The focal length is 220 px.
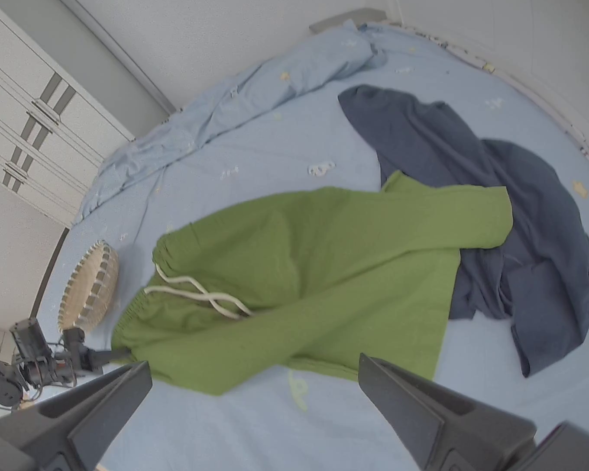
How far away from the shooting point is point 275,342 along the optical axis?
0.735ft

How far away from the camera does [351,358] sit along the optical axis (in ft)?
0.749

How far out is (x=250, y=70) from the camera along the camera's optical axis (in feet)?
2.260

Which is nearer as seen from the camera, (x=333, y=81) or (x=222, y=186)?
(x=222, y=186)

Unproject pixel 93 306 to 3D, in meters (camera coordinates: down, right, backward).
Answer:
(0.145, -0.413, -0.333)

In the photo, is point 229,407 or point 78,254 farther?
point 78,254

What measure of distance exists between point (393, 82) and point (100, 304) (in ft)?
2.829

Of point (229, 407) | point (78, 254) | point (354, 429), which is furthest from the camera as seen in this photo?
point (78, 254)

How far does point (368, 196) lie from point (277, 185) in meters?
0.179

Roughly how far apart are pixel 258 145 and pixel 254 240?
331mm

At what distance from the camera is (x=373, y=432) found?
0.183 meters

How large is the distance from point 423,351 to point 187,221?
0.489m

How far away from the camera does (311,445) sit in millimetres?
190

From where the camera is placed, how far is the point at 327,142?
0.447 metres

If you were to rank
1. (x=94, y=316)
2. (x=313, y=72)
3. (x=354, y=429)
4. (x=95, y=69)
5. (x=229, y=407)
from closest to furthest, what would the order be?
(x=354, y=429)
(x=229, y=407)
(x=94, y=316)
(x=313, y=72)
(x=95, y=69)

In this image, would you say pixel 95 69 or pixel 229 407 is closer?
pixel 229 407

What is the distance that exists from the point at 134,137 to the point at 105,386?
153.2cm

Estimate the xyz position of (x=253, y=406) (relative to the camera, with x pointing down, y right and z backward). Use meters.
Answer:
(0.212, -0.043, -0.231)

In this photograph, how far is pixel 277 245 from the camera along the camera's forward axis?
0.291 meters

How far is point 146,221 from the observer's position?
55.0cm

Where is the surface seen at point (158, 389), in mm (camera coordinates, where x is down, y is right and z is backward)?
(254, -214, -272)

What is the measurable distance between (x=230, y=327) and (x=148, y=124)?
1.587 metres

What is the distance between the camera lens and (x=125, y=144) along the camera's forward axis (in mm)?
1074
